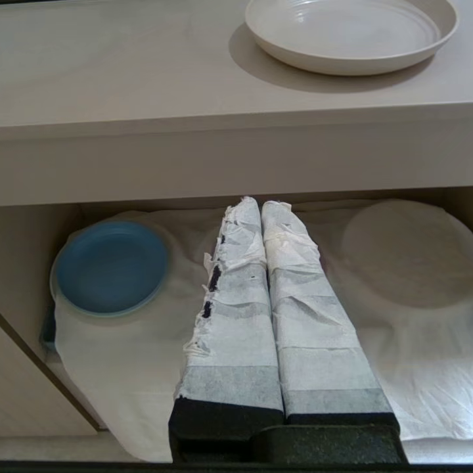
The blue plate at (114,258): which way does the cream-beige plate at (333,37) have to move to get there, right or left?
A: left
B: right
A
Is the blue plate at (114,258) at a larger or smaller distance from the camera than the cream-beige plate at (333,37)? Pick farther or closer.
A: farther
B: closer
A
Which way in the image, up or down, should the robot move the blue plate at (114,258) to put it at the cream-beige plate at (333,37)?
A: up
B: down
A
Does the blue plate at (114,258) span less than 5 inches in width?
A: Yes
B: No
B
